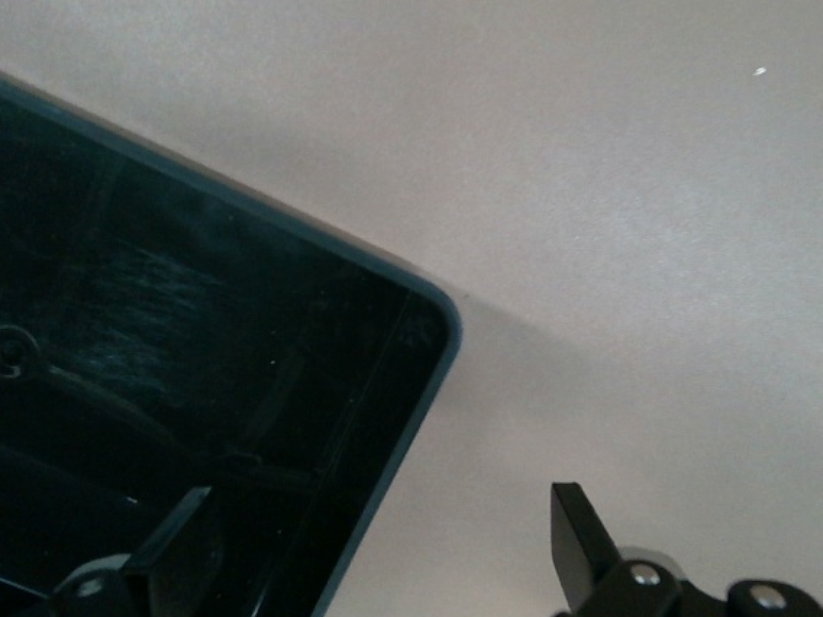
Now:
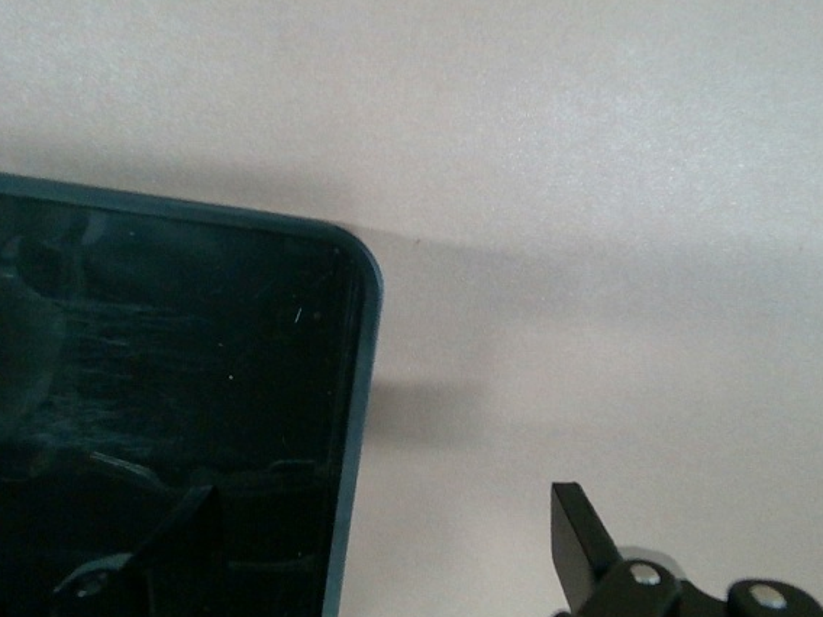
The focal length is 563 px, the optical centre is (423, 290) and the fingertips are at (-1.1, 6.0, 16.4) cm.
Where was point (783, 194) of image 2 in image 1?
[780, 348]
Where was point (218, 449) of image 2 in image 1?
[241, 419]
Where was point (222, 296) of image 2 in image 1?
[292, 293]
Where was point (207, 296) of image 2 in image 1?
[280, 289]
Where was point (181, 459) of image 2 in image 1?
[206, 420]
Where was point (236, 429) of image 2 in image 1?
[270, 409]
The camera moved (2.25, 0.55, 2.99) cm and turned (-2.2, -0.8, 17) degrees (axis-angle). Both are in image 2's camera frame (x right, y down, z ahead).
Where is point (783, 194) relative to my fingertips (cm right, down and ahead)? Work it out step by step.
In image 1: (780, 348)
Lens distortion: small
Without the rotation = (780, 348) rotated by (2.2, 0.8, -17) degrees = (789, 218)
Disparity in y = 218 - 194 = 24 px
Pixels from centre = 218 - 290 = -72 px
Depth = (focal length * move down - pixels from centre * move ahead) / disparity = (563 * 0.55 - (-72) * 2.99) / 24 = (309.65 - (-215.28)) / 24 = 524.93 / 24 = 21.9 cm
Right of the camera ~ 14.2 cm
Down from the camera ~ -3.8 cm
Offset = (right, down, depth) - fingertips = (14.2, -3.8, 21.9) - (-1.1, 6.0, 16.4) = (15.3, -9.8, 5.5) cm
Is that point where the fingertips would close? no
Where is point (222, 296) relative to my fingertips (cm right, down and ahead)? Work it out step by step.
In image 1: (292, 293)
Lens distortion: small
Without the rotation = (292, 293) rotated by (2.2, 0.8, -17) degrees = (304, 309)
Disparity in x = 304 - 222 = 82 px
Pixels from centre = 304 - 423 = -119 px
Depth = (focal length * move right - pixels from centre * move ahead) / disparity = (563 * 2.25 - (-119) * 2.99) / 82 = (1266.75 - (-355.81)) / 82 = 1622.56 / 82 = 19.8 cm
Right of the camera = (x - centre x) * depth / focal length = (222 - 423) * 19.8 / 563 = -7.1 cm
Down from the camera = (y - centre y) * depth / focal length = (296 - 290) * 19.8 / 563 = 0.2 cm
Offset = (right, down, depth) - fingertips = (-7.1, 0.2, 19.8) - (-1.1, 6.0, 16.4) = (-6.0, -5.8, 3.4) cm
Is that point where the fingertips would close? no
